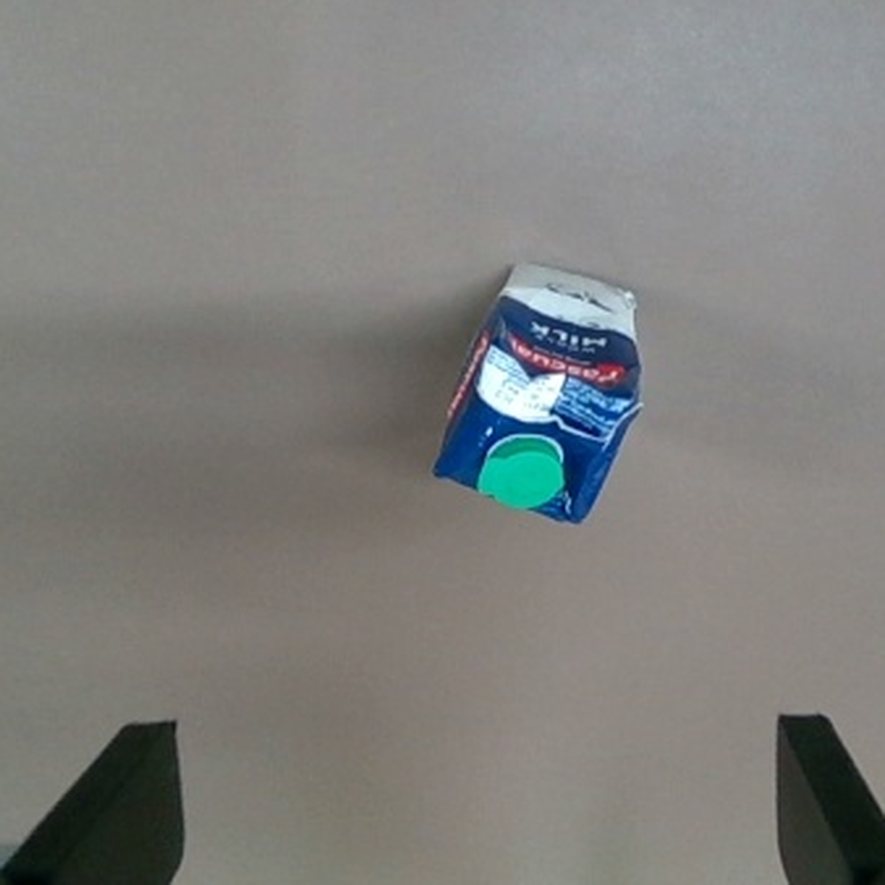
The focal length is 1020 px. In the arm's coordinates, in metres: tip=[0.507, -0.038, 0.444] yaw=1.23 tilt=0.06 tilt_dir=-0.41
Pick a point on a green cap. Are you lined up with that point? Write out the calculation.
Green cap: at (524, 464)
Where the gripper would land: (514, 410)
Gap right in the image ≈ 0.004 m
Gap up in the image ≈ -0.023 m
Image right, in the arm's axes = (cos(yaw), sin(yaw)) = (cos(1.23), sin(1.23)) = (0.334, 0.942)
Image up, in the arm's axes = (-sin(yaw), cos(yaw)) = (-0.942, 0.334)
Move = gap right × image right + gap up × image up = 0.004 × (0.334, 0.942) + (-0.023) × (-0.942, 0.334) = (0.023, -0.004) m
New position = tip + move = (0.507, -0.038) + (0.023, -0.004) = (0.530, -0.042) m
Length of the move = √(0.023² + (-0.004)²) = 0.023 m
Lined up (within 0.02 m)? 0.023 ≥ 0.02, so no
